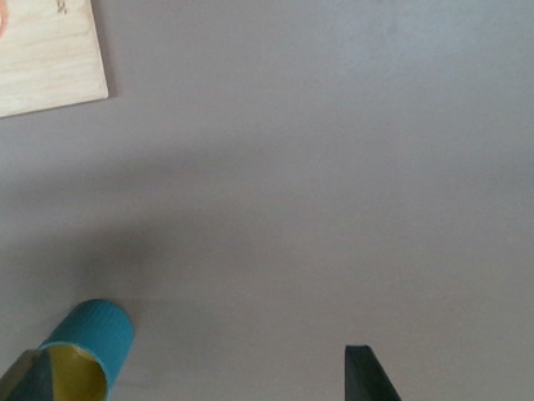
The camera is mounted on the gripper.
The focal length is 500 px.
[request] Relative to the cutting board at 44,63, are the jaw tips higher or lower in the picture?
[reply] lower
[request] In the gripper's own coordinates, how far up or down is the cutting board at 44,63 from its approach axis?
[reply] up: 0.129 metres
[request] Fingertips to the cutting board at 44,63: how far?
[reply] 0.396 metres
